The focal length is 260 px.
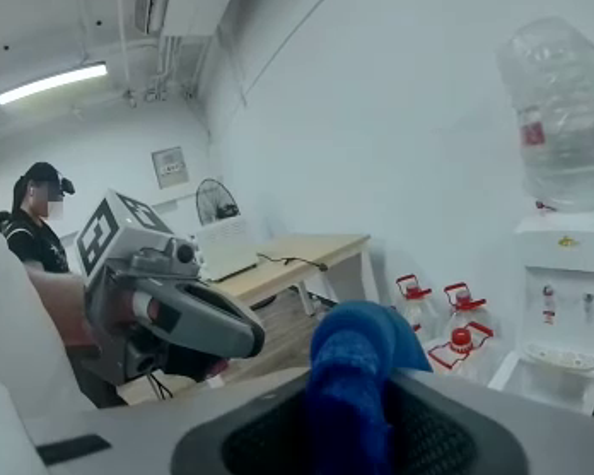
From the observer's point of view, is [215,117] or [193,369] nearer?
[193,369]

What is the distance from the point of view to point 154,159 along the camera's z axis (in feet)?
12.435

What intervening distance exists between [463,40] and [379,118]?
1.750 feet

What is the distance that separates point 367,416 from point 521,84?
0.790 m

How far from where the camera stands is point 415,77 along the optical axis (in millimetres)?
918

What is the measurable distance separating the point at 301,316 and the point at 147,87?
12.532 feet

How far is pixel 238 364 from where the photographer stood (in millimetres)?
1900

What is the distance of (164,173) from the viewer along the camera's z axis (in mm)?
3867

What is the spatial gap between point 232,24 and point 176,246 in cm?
312.5

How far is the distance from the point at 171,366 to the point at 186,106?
4.633 metres

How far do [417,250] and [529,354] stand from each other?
724 millimetres

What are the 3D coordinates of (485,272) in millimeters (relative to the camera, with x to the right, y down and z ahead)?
(784, 150, 889)

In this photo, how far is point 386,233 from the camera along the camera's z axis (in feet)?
4.414

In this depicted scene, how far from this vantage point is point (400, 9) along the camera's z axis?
2.803ft

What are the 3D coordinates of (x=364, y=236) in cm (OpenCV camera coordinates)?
(35.8, -0.5, 134.8)

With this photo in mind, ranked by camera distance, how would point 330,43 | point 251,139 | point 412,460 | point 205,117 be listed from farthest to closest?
1. point 205,117
2. point 251,139
3. point 330,43
4. point 412,460

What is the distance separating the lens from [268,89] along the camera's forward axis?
2033 mm

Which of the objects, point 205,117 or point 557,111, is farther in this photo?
point 205,117

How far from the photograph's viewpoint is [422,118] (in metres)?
0.953

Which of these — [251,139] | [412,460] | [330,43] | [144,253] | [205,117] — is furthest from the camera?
[205,117]

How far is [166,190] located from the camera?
153.17 inches

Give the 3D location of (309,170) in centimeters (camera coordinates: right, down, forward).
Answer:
(8.2, -48.5, 183.6)

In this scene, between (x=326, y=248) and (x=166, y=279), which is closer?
(x=166, y=279)
